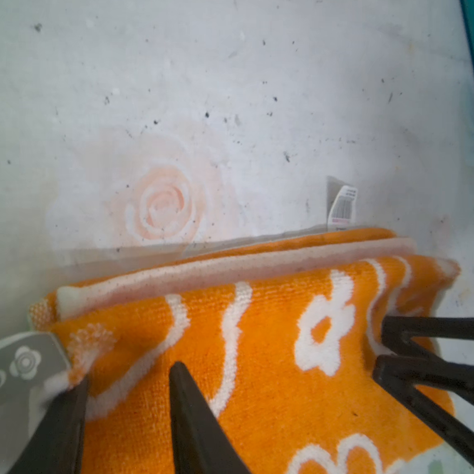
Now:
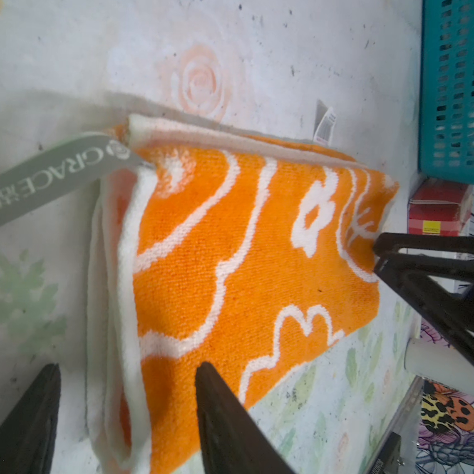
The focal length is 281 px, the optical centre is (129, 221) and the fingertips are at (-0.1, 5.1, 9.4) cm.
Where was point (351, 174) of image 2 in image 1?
[375, 270]
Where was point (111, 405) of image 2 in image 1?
out of view
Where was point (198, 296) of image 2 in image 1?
[163, 461]
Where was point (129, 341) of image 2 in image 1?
out of view
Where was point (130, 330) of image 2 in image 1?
out of view
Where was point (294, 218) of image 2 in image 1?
[294, 338]
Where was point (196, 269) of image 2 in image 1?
[156, 429]
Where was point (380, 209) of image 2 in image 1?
[431, 294]
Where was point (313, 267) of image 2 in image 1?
[340, 385]
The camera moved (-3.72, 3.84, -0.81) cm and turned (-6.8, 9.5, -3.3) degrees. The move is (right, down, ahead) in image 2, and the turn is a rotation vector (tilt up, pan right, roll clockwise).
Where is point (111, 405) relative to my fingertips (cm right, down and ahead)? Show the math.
Match in image 1: out of view, so can't triangulate
Estimated depth ≈ 9.8 cm
Right of the camera ≈ -0.6 cm
Down from the camera ≈ 6.0 cm
From the fingertips = (right, down, depth) - fingertips = (-0.6, 6.0, 9.8) - (-0.1, 5.1, 9.4) = (-0.5, 0.9, 0.4) cm
Between the fingers? maybe
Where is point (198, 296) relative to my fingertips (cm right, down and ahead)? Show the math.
Match in image 1: (163, 461)
Lens distortion: small
Without the rotation = (163, 461) rotated by (6.8, -9.5, 3.3) degrees = (104, 408)
Disparity in y = 408 - 296 = 112 px
Pixels from centre = 408 - 221 = 187 px
Depth = (focal length * move down - pixels from centre * move ahead) / disparity = (281 * 3.84 - 187 * (-0.81)) / 112 = (1079.04 - (-151.47)) / 112 = 1230.51 / 112 = 11.0 cm
Right of the camera ≈ 2.7 cm
Down from the camera ≈ 2.7 cm
From the fingertips = (right, down, depth) - fingertips = (2.7, 2.7, 11.0) - (-0.1, 5.1, 9.4) = (2.8, -2.4, 1.6) cm
Between the fingers? no
